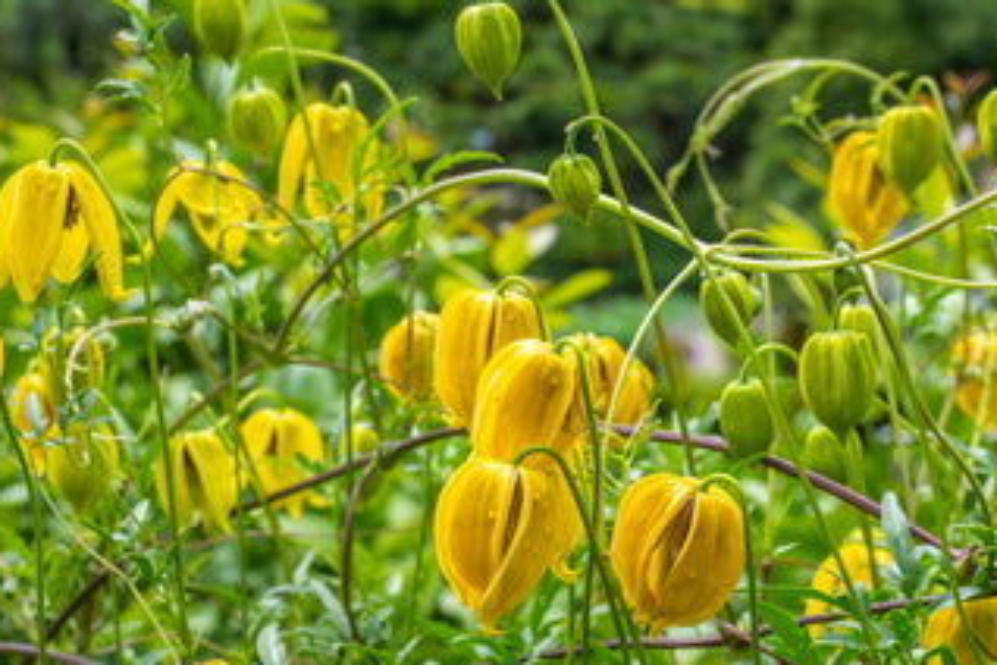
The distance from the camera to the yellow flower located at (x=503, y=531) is 20in.
